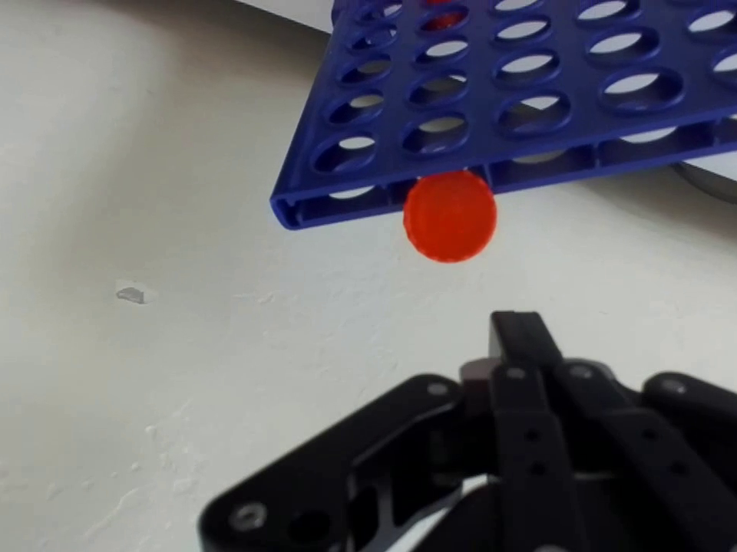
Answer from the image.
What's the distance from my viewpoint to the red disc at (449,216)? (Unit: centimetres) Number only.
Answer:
18.6
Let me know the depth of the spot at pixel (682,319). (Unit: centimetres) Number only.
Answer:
43.1
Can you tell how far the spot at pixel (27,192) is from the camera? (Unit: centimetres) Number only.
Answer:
31.9
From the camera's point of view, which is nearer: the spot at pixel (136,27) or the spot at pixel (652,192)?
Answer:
spot at pixel (136,27)
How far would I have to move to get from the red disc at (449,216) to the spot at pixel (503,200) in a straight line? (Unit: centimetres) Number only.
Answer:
27.9
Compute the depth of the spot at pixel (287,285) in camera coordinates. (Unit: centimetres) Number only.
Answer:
33.3
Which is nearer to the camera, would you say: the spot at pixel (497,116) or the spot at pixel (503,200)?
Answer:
spot at pixel (497,116)
